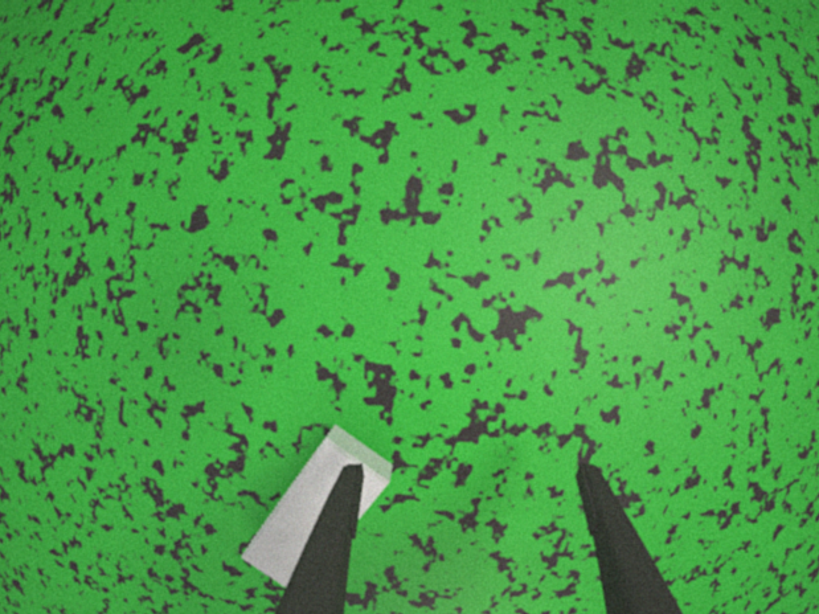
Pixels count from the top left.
Gripper aimed at the block at (308, 500), within 3.1 cm? True or false?
false
Say how far the tool tip is from the surface at (52, 17). Round it.
roughly 24 cm
From the fingertips, how far forward (along the gripper axis) is the surface at (695, 16)? Round it.
roughly 10 cm
How far in front of the tool tip does the surface at (64, 224) sit along the approach axis, ignoring sideways offset? Round it.
roughly 6 cm
